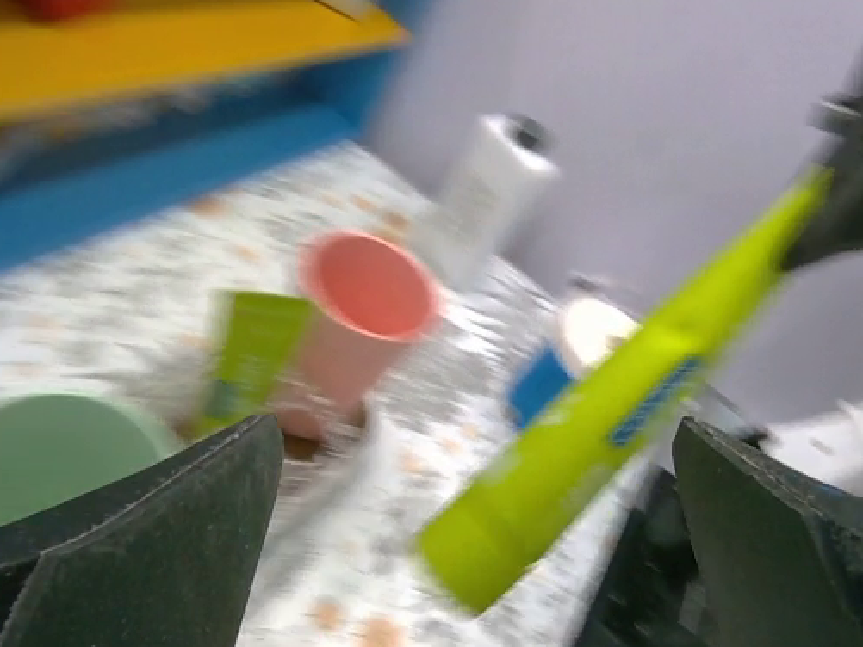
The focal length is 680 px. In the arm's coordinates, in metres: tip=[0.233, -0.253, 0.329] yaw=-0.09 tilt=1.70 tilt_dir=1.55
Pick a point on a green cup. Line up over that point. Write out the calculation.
Green cup: pixel (28, 453)
Where the gripper would land: below the picture
Gap right in the picture ≈ -0.115 m
Gap up in the picture ≈ 0.078 m
Picture right, in the arm's axes = (cos(yaw), sin(yaw)) = (cos(-0.09), sin(-0.09)) = (0.996, -0.090)
Picture up, in the arm's axes = (-sin(yaw), cos(yaw)) = (0.090, 0.996)
Move = gap right · picture right + gap up · picture up = -0.115 · (0.996, -0.090) + 0.078 · (0.090, 0.996) = (-0.108, 0.088) m
Target = tip + move = (0.233, -0.253) + (-0.108, 0.088) = (0.125, -0.165) m
Length of the move = √((-0.108)² + 0.088²) = 0.139 m
Lined up already (within 0.02 m)? 0.139 ≥ 0.02, so no
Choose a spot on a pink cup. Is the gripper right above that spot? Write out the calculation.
Pink cup: pixel (372, 295)
Where the gripper would land: below the picture
Gap right in the picture ≈ 0.012 m
Gap up in the picture ≈ 0.267 m
Picture right, in the arm's axes = (cos(yaw), sin(yaw)) = (cos(-0.09), sin(-0.09)) = (0.996, -0.090)
Picture up, in the arm's axes = (-sin(yaw), cos(yaw)) = (0.090, 0.996)
Move = gap right · picture right + gap up · picture up = 0.012 · (0.996, -0.090) + 0.267 · (0.090, 0.996) = (0.036, 0.265) m
Target = tip + move = (0.233, -0.253) + (0.036, 0.265) = (0.269, 0.012) m
Length of the move = √(0.036² + 0.265²) = 0.267 m
Lined up (within 0.02 m)? 0.267 ≥ 0.02, so no
